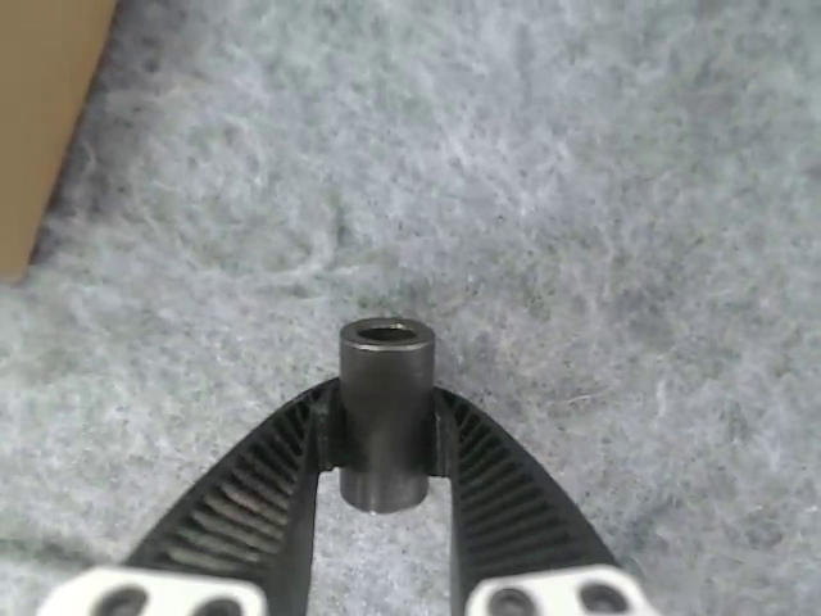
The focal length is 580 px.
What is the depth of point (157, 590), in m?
0.071
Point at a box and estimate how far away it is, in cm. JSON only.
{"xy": [53, 39], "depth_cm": 10.0}
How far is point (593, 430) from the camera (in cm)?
13.5
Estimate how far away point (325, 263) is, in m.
0.125
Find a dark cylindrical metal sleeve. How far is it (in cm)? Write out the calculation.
Location: (386, 353)
Edge pixels: (387, 318), (387, 512)
Apparent size = 512 - 318 = 194 px
Actual size ~ 3.9 cm
Depth = focal length * actual size / apparent size = 580 * 3.9 / 194 = 11.7 cm
